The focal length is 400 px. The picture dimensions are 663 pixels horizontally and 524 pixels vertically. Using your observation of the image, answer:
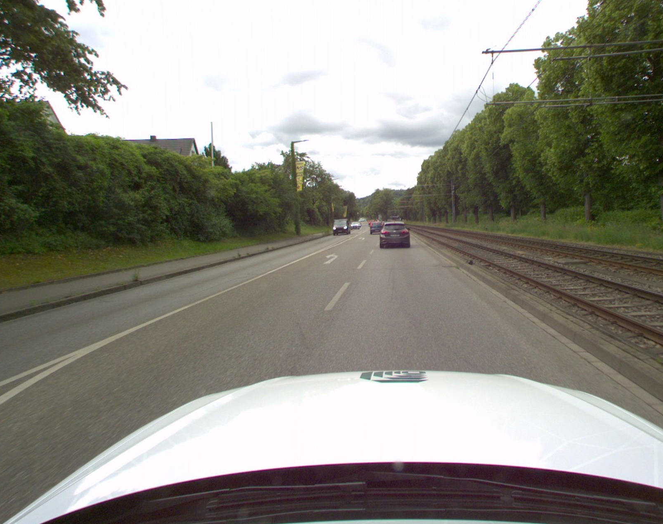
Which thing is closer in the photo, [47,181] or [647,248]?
[647,248]

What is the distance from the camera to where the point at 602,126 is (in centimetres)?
2152

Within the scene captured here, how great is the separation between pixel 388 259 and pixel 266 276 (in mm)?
5199

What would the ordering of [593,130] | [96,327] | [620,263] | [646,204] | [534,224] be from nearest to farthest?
1. [96,327]
2. [620,263]
3. [646,204]
4. [593,130]
5. [534,224]

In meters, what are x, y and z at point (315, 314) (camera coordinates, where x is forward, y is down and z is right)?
(6.90, 0.83, -0.21)

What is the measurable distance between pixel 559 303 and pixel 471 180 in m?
43.8

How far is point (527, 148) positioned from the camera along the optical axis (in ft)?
100

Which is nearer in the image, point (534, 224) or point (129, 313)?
point (129, 313)

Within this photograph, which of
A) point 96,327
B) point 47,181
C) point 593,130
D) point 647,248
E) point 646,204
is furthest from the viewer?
point 593,130

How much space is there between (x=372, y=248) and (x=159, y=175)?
41.0 feet

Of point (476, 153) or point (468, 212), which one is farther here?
point (468, 212)

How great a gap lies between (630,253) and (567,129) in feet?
43.3

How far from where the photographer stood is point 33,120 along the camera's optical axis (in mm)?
16458

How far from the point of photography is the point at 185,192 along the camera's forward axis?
26018mm

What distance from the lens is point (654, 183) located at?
1824 centimetres

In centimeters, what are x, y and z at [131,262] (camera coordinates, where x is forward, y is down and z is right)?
(1810, -9, -808)

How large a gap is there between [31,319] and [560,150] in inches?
1067

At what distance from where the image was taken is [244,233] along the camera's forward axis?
34.7m

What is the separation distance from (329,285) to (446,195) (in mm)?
65837

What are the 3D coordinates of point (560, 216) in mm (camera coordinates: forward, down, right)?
(29300, -3506, 18110)

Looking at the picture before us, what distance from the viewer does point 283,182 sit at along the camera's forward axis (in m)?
41.0

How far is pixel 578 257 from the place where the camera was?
45.7 ft

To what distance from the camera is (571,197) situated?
29.8 meters
